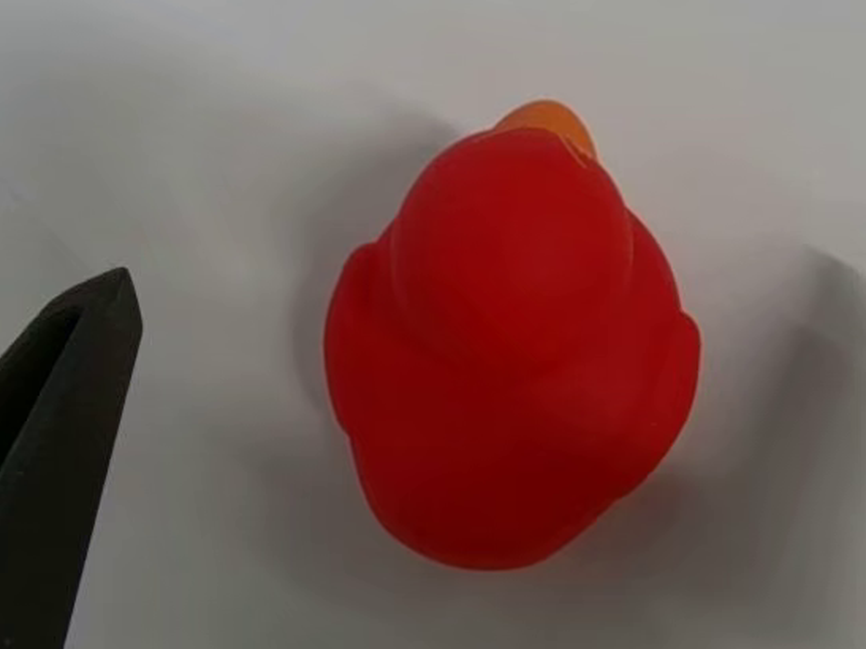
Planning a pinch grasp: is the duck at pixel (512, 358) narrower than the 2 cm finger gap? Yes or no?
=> No.
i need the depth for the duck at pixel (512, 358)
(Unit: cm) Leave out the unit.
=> 11.1
